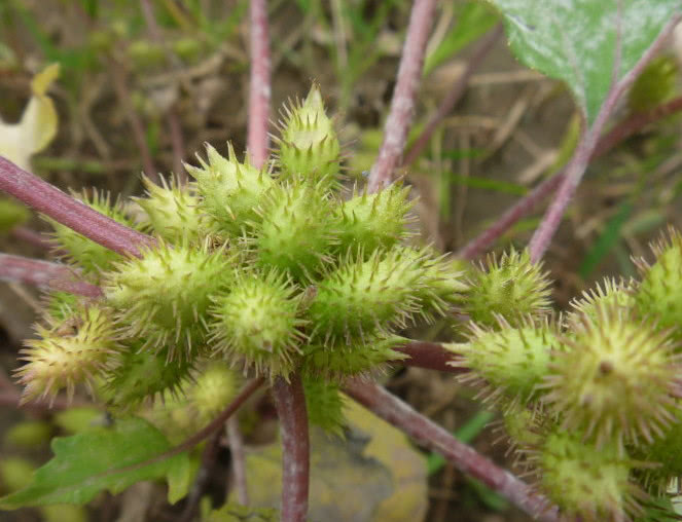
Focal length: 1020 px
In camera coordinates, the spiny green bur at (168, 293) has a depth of fourteen centimetres.
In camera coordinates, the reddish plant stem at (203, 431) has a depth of seventeen centimetres.
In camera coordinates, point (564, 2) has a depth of eighteen centimetres.
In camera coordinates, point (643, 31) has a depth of eighteen centimetres.
